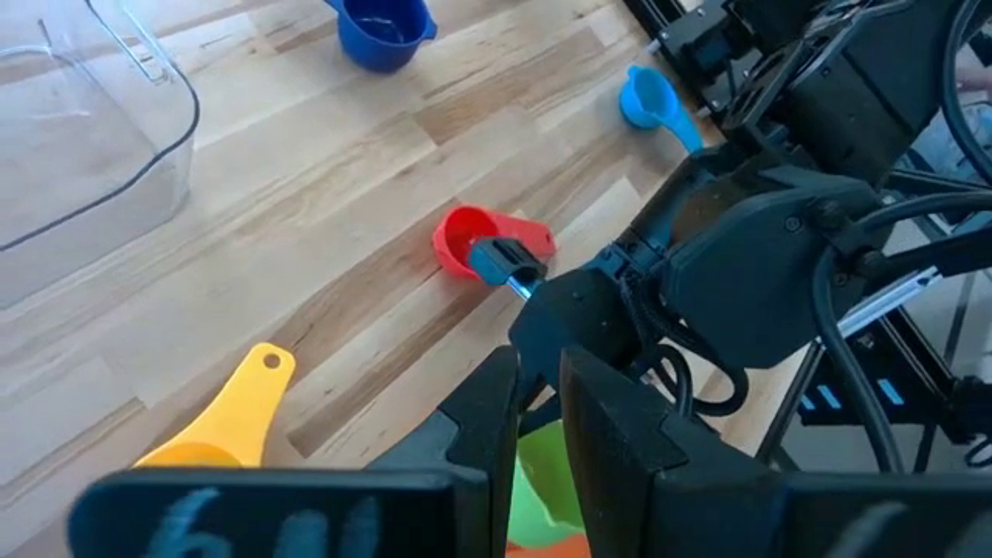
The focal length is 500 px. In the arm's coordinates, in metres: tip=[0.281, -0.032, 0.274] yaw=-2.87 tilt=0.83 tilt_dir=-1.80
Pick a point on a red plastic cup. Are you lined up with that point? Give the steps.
Red plastic cup: at (470, 223)
Spot straight below the gripper: (325, 439)
Error right in the image ≈ 0.096 m
Error up in the image ≈ 0.177 m
Image right, in the arm's axes = (cos(yaw), sin(yaw)) = (cos(-2.87), sin(-2.87)) = (-0.963, -0.268)
Image up, in the arm's axes = (-sin(yaw), cos(yaw)) = (0.268, -0.963)
Move = error right * image right + error up * image up = 0.096 * (-0.963, -0.268) + 0.177 * (0.268, -0.963) = (-0.045, -0.196) m
Goal = tip + move = (0.281, -0.032) + (-0.045, -0.196) = (0.236, -0.228) m
Length of the move = sqrt((-0.045)^2 + (-0.196)^2) = 0.201 m
Lined up (within 0.02 m)? 0.201 >= 0.02, so no
